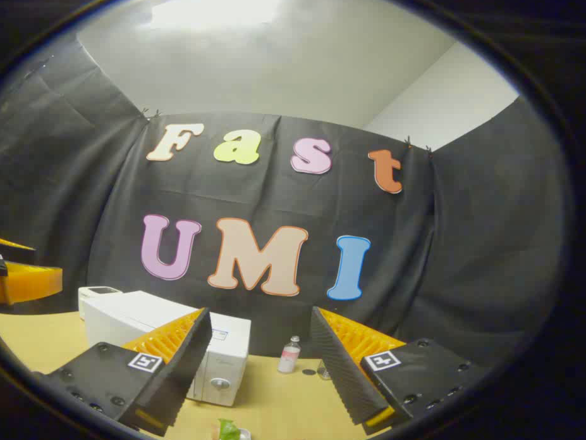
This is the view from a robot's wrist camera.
Looking at this photo, what's the depth of the microwave at (227, 357)? Round it.
30 cm
Please compute the straight-line distance between the surface at (154, 168) and the microwave at (227, 357). Round it.
98 cm
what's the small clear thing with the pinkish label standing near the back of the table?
It's a small bottle.
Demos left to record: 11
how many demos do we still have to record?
11 demos
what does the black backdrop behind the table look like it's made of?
Black fabric
For this image, is the surface at (229, 142) less than 200 cm away from the camera? (yes/no)
Yes
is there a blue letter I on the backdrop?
Yes, there is.
